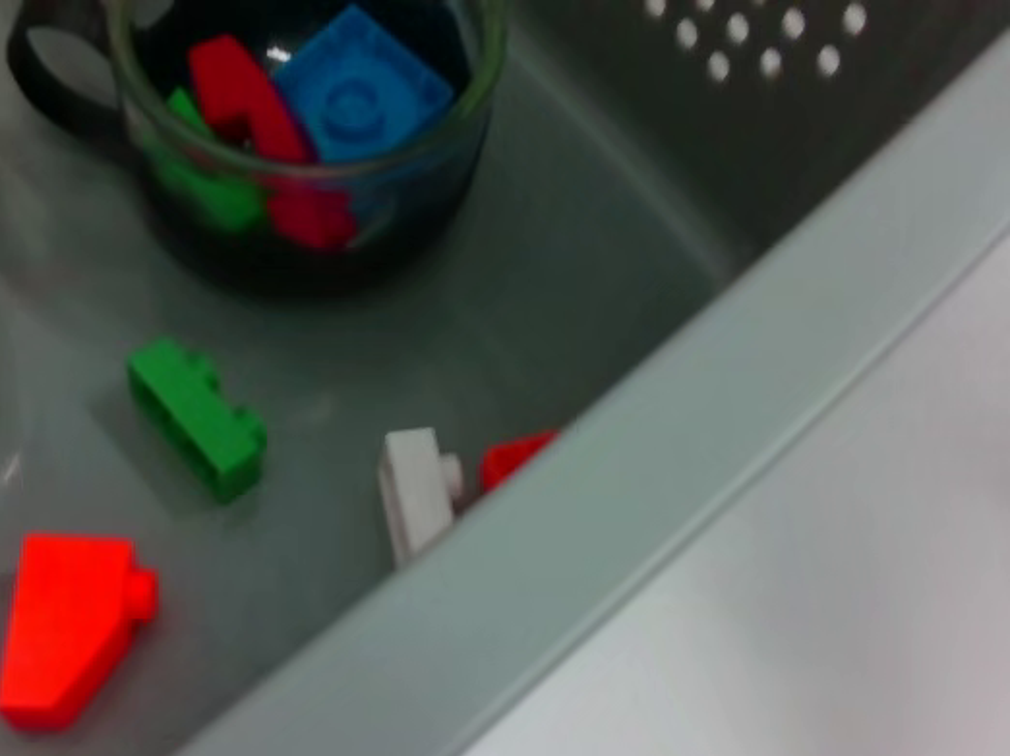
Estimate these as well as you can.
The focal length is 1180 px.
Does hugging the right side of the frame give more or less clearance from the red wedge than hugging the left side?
More.
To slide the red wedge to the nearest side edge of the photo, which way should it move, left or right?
Left.
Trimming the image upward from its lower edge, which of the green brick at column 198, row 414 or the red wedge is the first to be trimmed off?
The red wedge.
